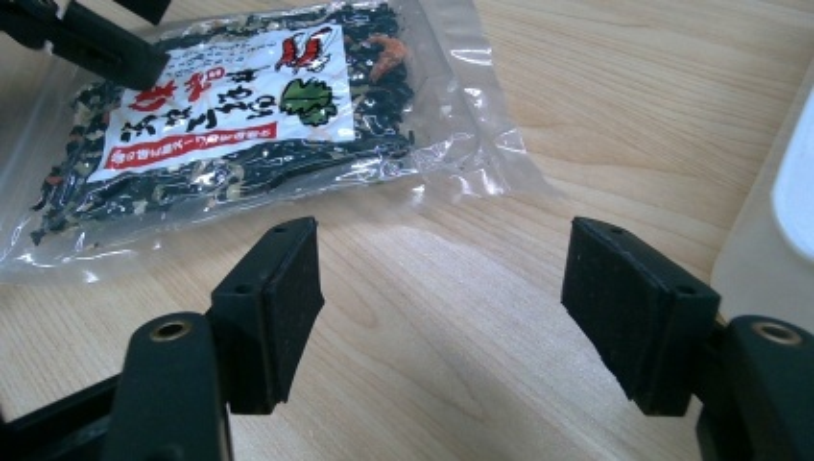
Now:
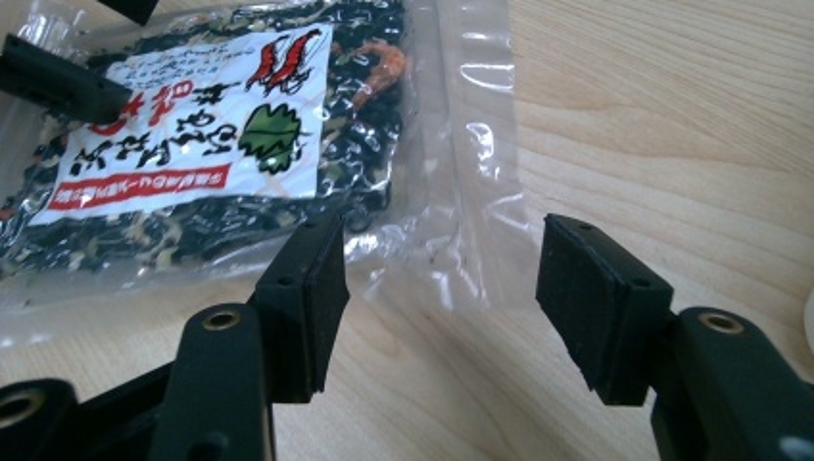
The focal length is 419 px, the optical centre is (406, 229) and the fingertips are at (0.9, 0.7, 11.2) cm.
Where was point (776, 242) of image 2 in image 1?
[690, 230]
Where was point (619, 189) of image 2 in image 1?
[565, 189]
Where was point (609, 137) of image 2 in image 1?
[556, 149]
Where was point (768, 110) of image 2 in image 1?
[681, 130]
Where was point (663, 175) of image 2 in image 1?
[600, 179]
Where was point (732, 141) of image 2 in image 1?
[654, 153]
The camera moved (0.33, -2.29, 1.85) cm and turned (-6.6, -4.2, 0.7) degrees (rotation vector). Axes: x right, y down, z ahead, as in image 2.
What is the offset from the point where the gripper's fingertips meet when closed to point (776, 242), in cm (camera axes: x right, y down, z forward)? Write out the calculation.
In image 1: (690, 230)
Lens distortion: small
Corrected for the turn = (690, 230) rotated by (6.6, 4.2, -0.7) degrees = (739, 176)
Disparity in y = 176 − 242 = -66 px
Pixels from centre = 176 − 229 = -53 px
Depth = (focal length × move down − pixels from centre × move ahead) ÷ disparity = (419 × (-2.29) − (-53) × 1.85) ÷ (-66) = (-959.51 − (-98.05)) ÷ (-66) = -861.46 ÷ (-66) = 13.1 cm
Right of the camera = (x − centre x) × depth ÷ focal length = (776 − 406) × 13.1 ÷ 419 = 11.6 cm
Down from the camera = (y − centre y) × depth ÷ focal length = (242 − 229) × 13.1 ÷ 419 = 0.4 cm
Offset = (right, down, depth) − fingertips = (11.6, 0.4, 13.1) − (0.9, 0.7, 11.2) = (10.7, -0.3, 1.9) cm
Between the fingers? no
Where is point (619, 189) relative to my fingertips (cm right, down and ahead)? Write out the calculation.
In image 1: (565, 189)
Lens distortion: small
Corrected for the turn = (565, 189) rotated by (6.6, 4.2, -0.7) degrees = (604, 135)
Disparity in y = 135 − 189 = -54 px
Pixels from centre = 135 − 229 = -94 px
Depth = (focal length × move down − pixels from centre × move ahead) ÷ disparity = (419 × (-2.29) − (-94) × 1.85) ÷ (-54) = (-959.51 − (-173.9)) ÷ (-54) = -785.61 ÷ (-54) = 14.5 cm
Right of the camera = (x − centre x) × depth ÷ focal length = (619 − 406) × 14.5 ÷ 419 = 7.4 cm
Down from the camera = (y − centre y) × depth ÷ focal length = (189 − 229) × 14.5 ÷ 419 = -1.4 cm
Offset = (right, down, depth) − fingertips = (7.4, -1.4, 14.5) − (0.9, 0.7, 11.2) = (6.5, -2.1, 3.3) cm
Between the fingers? no
